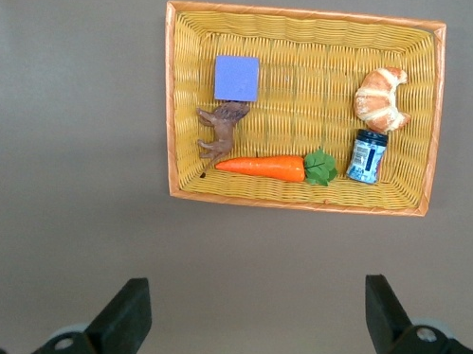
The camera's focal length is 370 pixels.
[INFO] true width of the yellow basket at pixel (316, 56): 393 mm
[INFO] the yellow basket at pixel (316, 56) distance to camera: 574 mm
